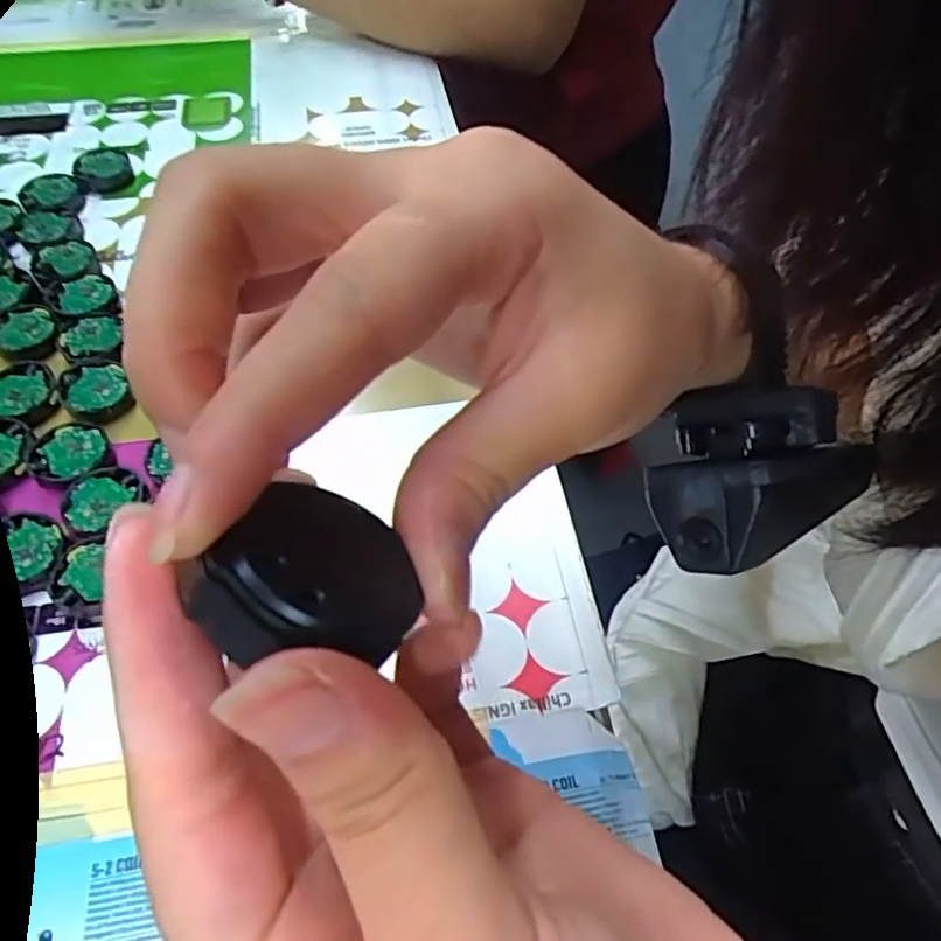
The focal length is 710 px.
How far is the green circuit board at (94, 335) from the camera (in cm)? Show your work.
Edges: (59, 343), (121, 332)
Actual size ≈ 2.9 cm
Size in the image = √((121 − 59)² + (343 − 332)²) = 63 px
Distance = focal length × actual size ÷ size in the image = 710 × 2.9 ÷ 63 = 32.7 cm
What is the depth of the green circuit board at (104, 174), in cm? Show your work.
Edges: (72, 171), (134, 171)
Actual size ≈ 3.5 cm
Size in the image = 134 − 72 = 62 px
Distance = focal length × actual size ÷ size in the image = 710 × 3.5 ÷ 62 = 40.1 cm
